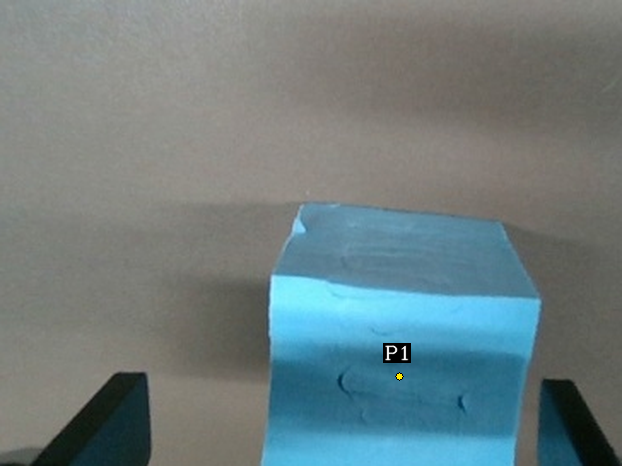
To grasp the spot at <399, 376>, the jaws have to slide right.
